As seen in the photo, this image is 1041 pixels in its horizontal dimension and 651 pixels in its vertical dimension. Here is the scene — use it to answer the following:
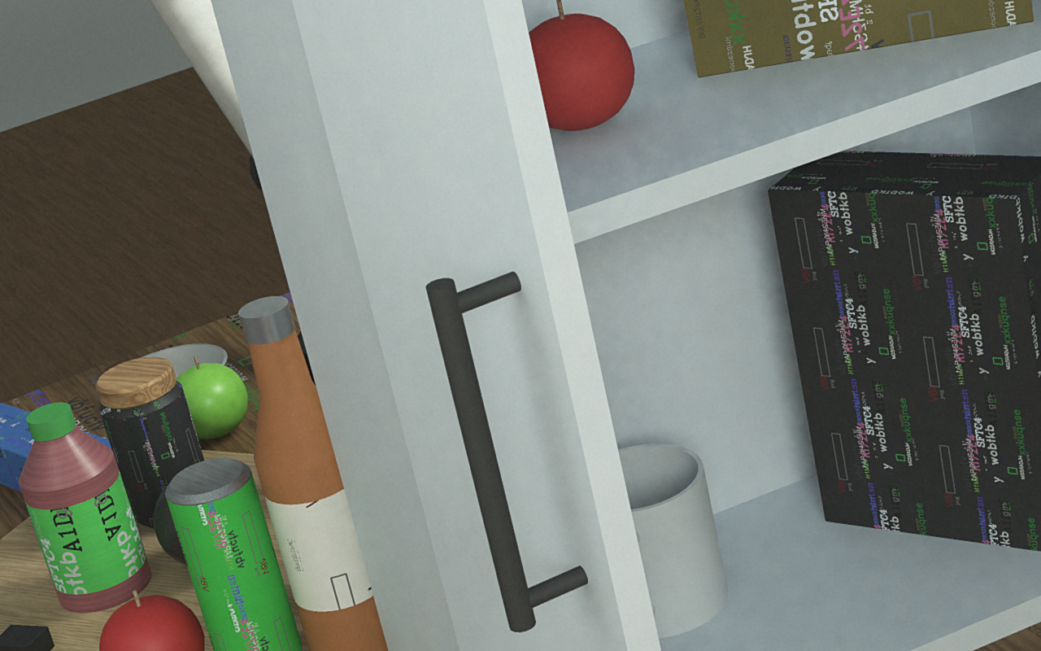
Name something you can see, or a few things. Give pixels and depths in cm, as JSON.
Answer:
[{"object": "bottle", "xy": [81, 514], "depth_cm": 144.1}]

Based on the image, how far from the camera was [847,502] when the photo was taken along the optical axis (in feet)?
4.364

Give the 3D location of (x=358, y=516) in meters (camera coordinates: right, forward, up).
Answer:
(-0.095, 1.270, -0.111)

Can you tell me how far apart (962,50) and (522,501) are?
38.7 centimetres

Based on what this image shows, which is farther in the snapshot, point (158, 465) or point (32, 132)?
point (32, 132)

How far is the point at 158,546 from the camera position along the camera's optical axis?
1538mm

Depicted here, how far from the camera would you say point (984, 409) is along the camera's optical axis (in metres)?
1.242

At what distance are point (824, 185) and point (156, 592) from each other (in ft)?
1.789

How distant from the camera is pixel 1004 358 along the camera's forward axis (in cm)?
121.9

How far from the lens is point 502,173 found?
79.8 centimetres

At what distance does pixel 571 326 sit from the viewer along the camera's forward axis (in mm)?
807

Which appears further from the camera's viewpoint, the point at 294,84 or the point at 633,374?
the point at 633,374

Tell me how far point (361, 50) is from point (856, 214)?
1.399 feet

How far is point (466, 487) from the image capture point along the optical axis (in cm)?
98.0

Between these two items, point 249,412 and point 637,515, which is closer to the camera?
point 637,515

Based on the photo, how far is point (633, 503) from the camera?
1.318 meters

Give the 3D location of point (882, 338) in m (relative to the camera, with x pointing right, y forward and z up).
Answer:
(0.209, 1.260, -0.007)

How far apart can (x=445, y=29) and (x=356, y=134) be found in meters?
0.152
